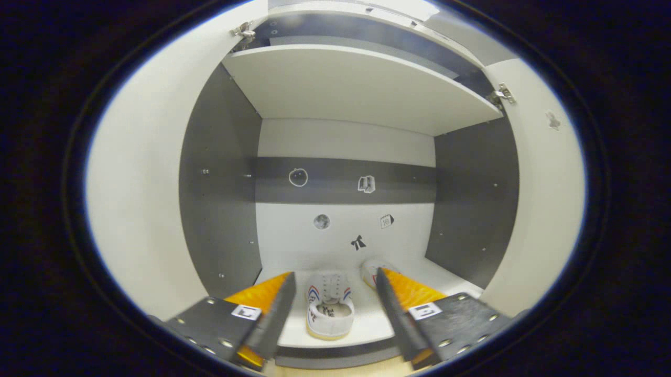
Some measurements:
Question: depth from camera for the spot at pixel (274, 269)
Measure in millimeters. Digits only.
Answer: 603

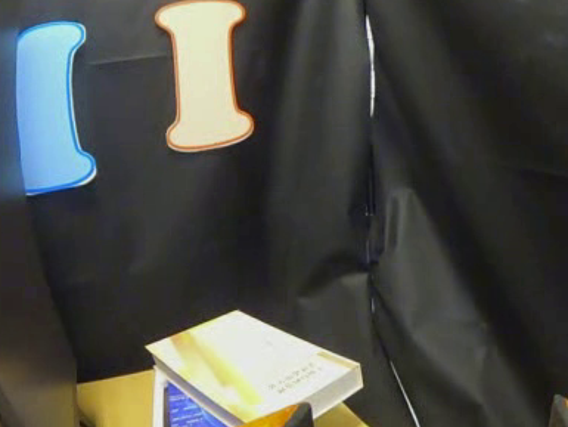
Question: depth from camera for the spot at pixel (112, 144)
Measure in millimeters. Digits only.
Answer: 716

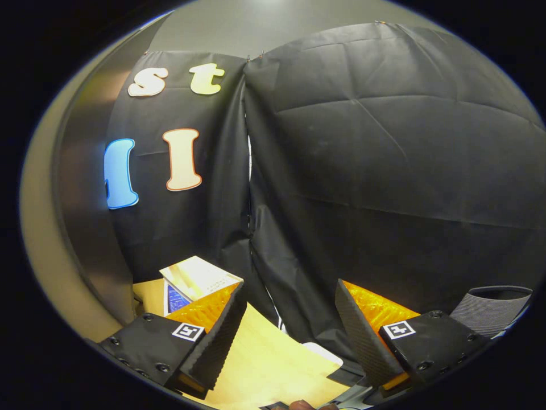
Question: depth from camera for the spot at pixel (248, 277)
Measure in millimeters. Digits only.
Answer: 884

